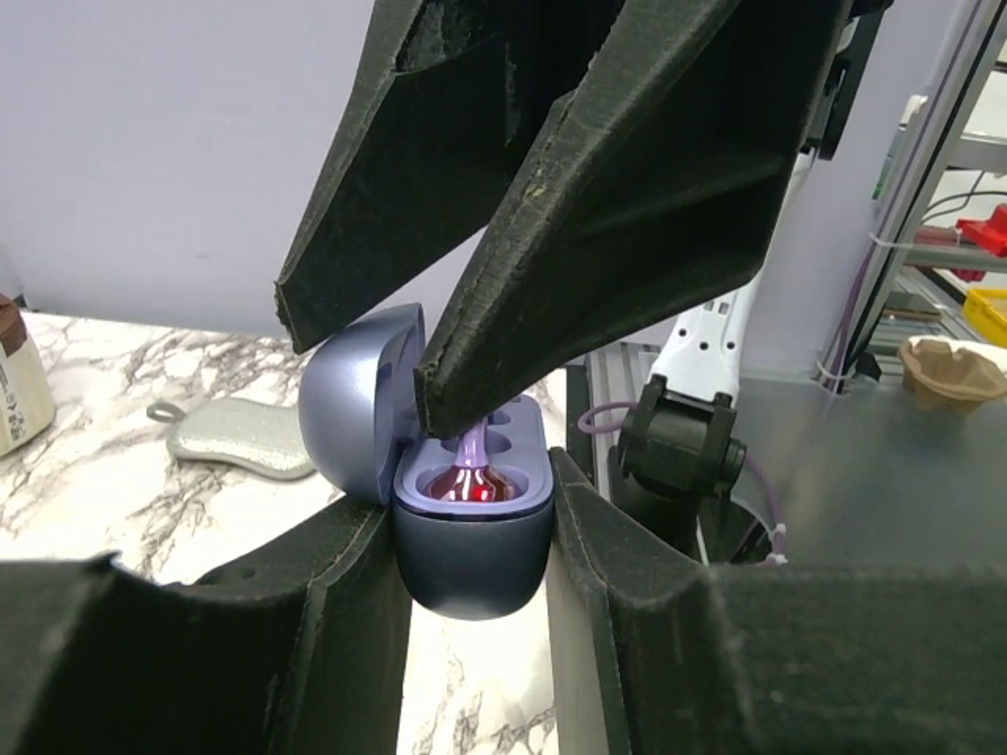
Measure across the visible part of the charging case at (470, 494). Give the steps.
Physical span ≈ 5.4 cm
Endpoints: (346, 329), (539, 586)
Apparent span = √((539 - 346)² + (586 - 329)²) = 321 px
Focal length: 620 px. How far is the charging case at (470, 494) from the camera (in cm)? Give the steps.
Depth = focal length · physical span / apparent span = 620 · 5.4 / 321 = 10.4 cm
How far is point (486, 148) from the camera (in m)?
0.132
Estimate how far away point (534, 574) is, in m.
0.103
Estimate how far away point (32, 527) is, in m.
0.487
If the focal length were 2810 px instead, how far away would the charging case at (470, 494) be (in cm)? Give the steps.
Depth = focal length · physical span / apparent span = 2810 · 5.4 / 321 = 47.3 cm
